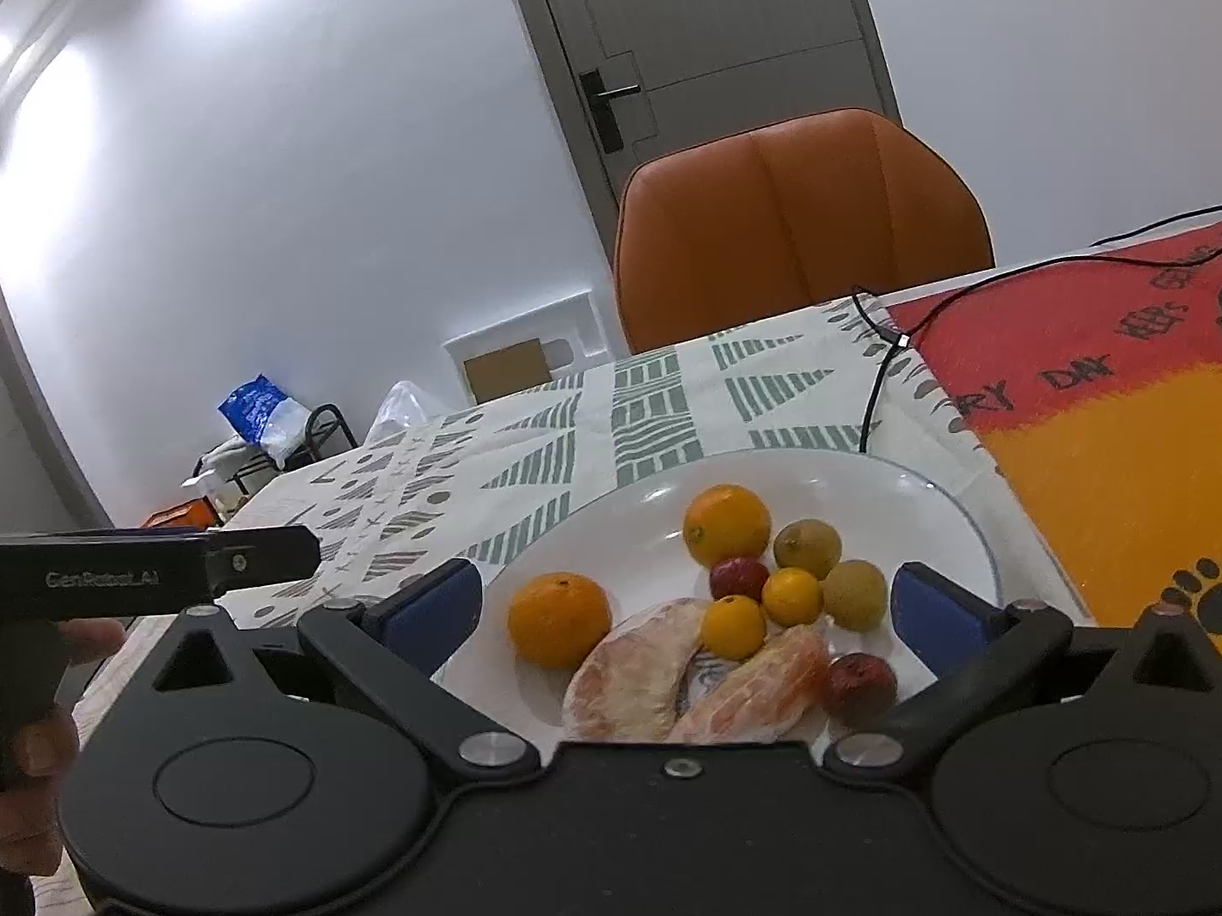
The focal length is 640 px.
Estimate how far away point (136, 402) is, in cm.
182.1
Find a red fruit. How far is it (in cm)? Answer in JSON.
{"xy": [739, 575], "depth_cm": 25.0}
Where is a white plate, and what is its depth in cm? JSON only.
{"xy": [891, 517], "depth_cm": 24.3}
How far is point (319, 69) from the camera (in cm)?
143.0
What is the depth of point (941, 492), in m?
0.230
